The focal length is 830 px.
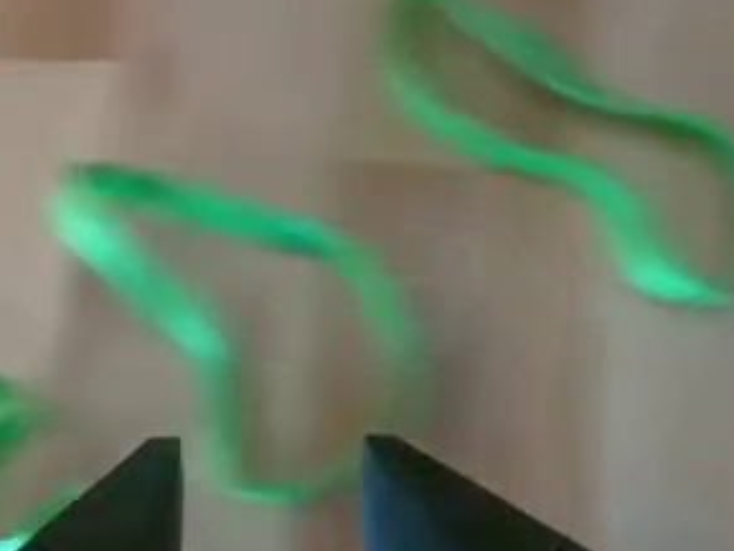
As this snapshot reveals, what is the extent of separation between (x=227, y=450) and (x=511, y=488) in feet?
0.145

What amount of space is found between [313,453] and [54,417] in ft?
0.146

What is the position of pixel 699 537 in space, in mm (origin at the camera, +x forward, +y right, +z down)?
(128, 47, 38)

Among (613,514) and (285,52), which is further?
(285,52)

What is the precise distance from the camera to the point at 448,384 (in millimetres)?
135

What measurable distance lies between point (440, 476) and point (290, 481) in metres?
0.042

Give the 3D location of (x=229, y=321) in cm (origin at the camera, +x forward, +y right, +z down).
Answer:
(13.8, -2.3, 0.8)

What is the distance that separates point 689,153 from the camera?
0.484ft

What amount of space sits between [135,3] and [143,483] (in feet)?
0.354

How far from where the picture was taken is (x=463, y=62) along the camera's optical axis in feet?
0.503

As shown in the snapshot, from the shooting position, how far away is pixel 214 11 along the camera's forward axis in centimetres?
15.8

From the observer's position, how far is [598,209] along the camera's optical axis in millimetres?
144

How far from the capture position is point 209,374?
0.135 meters

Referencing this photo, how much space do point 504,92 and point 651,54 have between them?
25 millimetres

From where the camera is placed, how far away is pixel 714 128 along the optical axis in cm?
14.8

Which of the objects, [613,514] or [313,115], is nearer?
[613,514]

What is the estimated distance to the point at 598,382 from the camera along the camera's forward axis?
135 mm

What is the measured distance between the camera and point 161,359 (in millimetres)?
136

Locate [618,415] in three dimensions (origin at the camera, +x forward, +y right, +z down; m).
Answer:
(0.134, 0.037, 0.022)
